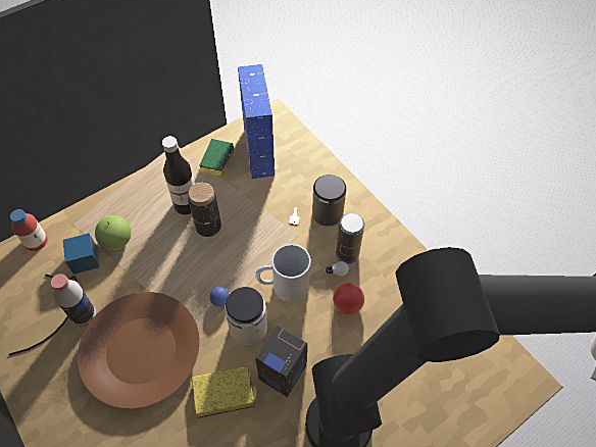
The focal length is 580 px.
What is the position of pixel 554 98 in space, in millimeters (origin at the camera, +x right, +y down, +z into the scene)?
(1122, -547, 2544)

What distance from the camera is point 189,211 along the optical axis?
4.523 feet

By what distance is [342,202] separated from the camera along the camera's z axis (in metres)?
1.308

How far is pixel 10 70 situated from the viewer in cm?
144.6

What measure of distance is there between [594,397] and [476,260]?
0.561 m

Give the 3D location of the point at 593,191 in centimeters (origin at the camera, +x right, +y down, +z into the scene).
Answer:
(114.8, -12.5, 227.6)

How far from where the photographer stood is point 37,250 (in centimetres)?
133.1

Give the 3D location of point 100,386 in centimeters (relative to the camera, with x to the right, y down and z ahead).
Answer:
(-38.6, 31.8, 115.2)

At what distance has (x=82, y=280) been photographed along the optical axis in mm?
1292

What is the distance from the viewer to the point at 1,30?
135.7 centimetres

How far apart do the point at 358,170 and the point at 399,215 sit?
0.840 ft

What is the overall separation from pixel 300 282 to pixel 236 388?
241mm

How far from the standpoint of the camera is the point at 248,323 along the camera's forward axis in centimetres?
112.2

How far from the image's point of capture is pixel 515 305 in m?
0.696

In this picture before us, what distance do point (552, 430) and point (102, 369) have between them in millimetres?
1357

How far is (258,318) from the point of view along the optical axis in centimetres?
113.4

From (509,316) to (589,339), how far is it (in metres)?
1.472

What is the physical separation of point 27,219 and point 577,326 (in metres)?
1.082
